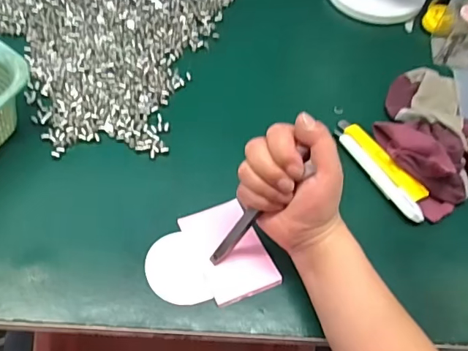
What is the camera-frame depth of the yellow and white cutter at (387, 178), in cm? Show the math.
Edge pixels: (336, 129), (424, 218)
Real size parallel to the image plane ≈ 13.6 cm
Size in pixels = √((424 − 336)² + (218 − 129)²) = 125 px
Focal length ≈ 460 px
Distance from the camera = focal length × real size / size in pixels = 460 × 13.6 / 125 = 50.0 cm
